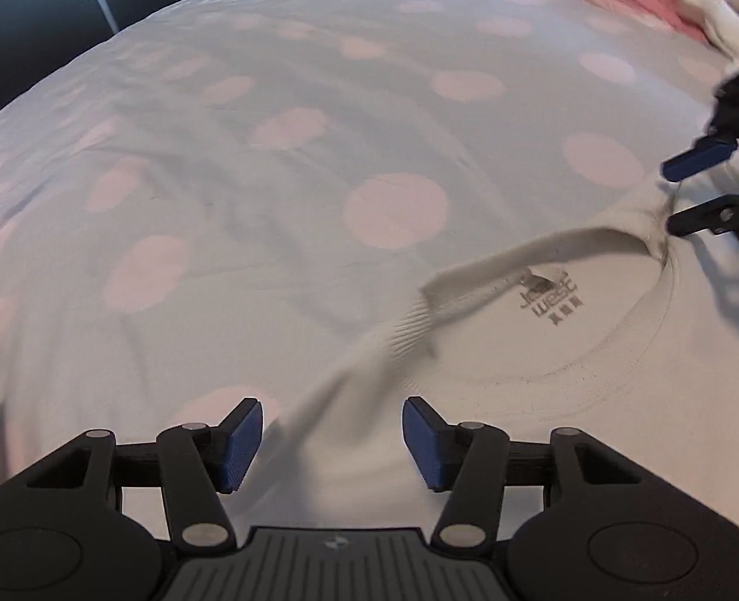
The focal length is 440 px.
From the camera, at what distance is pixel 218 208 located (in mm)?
301

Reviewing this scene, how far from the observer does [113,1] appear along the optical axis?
124.4 centimetres

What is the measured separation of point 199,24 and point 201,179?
0.523 meters

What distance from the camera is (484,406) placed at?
194 mm

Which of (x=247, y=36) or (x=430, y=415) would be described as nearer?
(x=430, y=415)

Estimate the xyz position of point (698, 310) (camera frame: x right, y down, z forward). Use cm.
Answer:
(19.2, 0.4, 20.6)

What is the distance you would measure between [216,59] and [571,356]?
0.541 metres

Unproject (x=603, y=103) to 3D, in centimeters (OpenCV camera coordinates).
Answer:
(21.5, -17.9, 33.6)

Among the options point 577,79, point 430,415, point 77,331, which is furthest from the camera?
point 577,79

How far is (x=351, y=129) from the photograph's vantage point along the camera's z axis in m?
0.340

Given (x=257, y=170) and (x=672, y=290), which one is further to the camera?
(x=257, y=170)

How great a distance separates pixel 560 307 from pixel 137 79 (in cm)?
61.0

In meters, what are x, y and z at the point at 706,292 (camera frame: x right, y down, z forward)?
(0.204, -0.006, 0.211)

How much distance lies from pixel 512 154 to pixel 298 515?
0.887 ft

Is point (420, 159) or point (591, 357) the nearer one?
point (591, 357)

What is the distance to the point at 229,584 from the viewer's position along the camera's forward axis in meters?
0.049

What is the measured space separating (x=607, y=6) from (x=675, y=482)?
2.317 feet

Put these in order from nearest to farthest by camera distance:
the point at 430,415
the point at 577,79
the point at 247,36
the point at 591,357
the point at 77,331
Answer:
the point at 430,415, the point at 591,357, the point at 77,331, the point at 577,79, the point at 247,36

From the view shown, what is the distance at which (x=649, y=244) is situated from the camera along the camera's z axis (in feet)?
0.764

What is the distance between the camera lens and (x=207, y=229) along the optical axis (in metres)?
0.289

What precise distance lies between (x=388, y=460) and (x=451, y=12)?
56.4 centimetres

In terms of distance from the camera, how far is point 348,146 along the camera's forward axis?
327 millimetres

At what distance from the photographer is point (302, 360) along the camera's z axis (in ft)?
0.720
